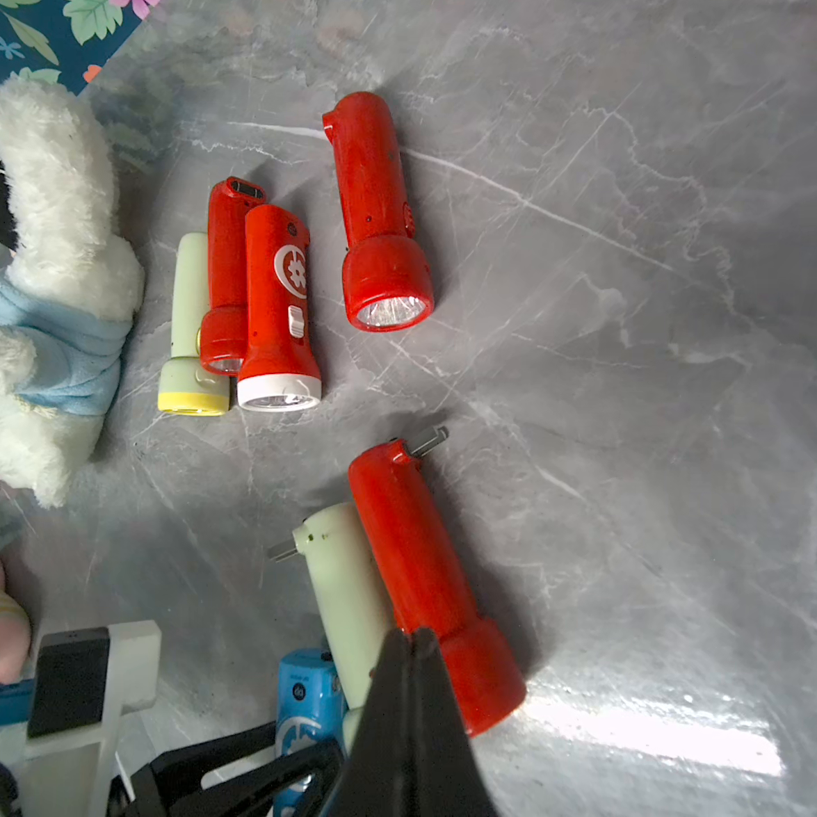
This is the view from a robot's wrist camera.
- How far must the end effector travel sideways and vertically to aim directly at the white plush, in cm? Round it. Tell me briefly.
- The move is 25cm to the left and 1cm up.
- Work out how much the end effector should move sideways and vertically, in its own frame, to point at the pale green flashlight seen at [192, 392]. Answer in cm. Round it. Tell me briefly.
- It's 14cm to the left and 5cm down.
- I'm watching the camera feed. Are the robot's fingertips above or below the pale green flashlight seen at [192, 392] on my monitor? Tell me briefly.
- In the photo, the robot's fingertips are below the pale green flashlight seen at [192, 392].
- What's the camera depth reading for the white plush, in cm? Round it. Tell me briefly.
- 35cm or so.
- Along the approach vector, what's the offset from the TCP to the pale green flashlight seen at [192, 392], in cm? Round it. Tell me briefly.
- Roughly 22cm ahead of the tips.
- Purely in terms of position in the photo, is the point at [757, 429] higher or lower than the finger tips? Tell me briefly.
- The point at [757, 429] is higher in the photo.
